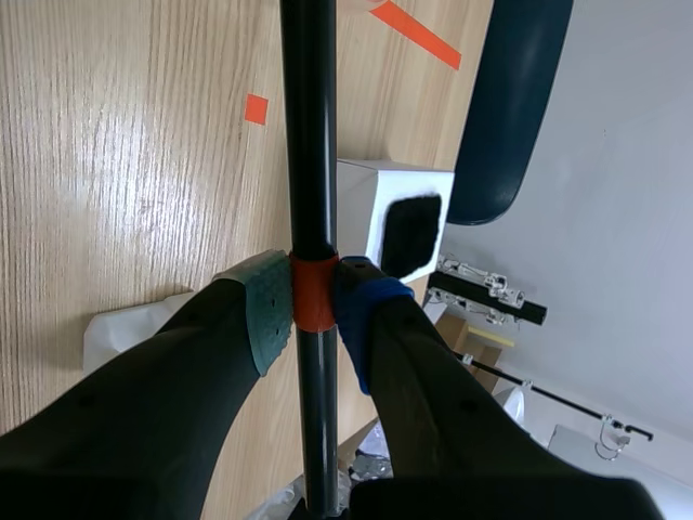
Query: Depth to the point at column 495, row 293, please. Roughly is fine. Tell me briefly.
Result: About 1763 millimeters from the camera.
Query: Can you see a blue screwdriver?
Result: No
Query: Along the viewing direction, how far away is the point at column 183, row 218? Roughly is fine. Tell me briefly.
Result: About 290 millimeters.
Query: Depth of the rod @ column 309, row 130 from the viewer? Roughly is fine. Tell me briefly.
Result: About 101 millimeters.
